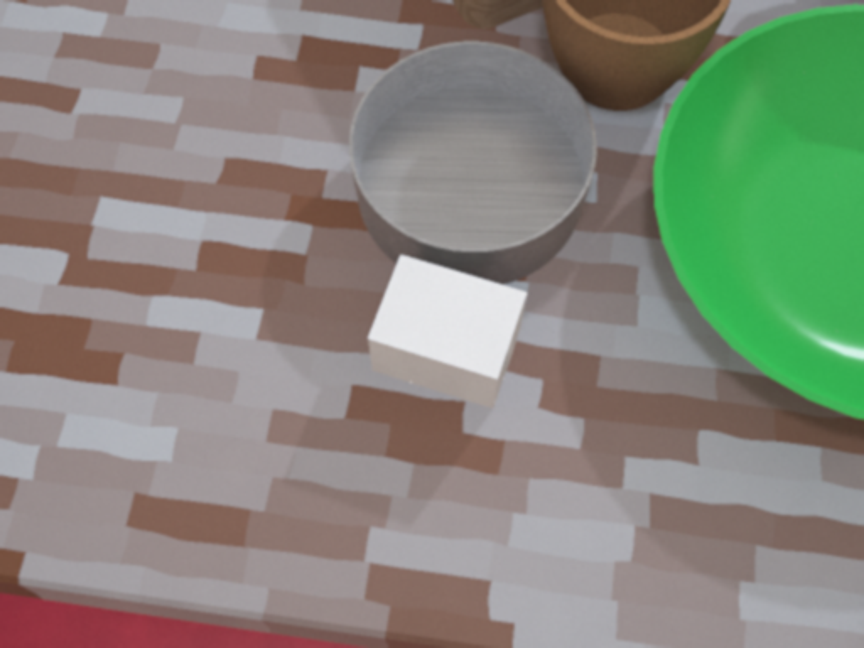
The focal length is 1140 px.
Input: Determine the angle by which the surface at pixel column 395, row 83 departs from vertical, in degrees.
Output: 2 deg
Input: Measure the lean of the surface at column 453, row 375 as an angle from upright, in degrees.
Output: 0 deg
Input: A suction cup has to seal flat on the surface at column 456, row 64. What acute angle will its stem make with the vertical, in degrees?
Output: 88 deg
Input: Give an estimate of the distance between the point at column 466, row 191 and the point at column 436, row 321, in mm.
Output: 67 mm
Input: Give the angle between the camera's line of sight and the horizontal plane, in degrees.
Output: 66 deg
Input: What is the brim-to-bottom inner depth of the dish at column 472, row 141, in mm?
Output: 25 mm
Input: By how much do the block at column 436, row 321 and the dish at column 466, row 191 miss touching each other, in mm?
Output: 6 mm
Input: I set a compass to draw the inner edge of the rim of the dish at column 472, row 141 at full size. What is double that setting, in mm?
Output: 84 mm
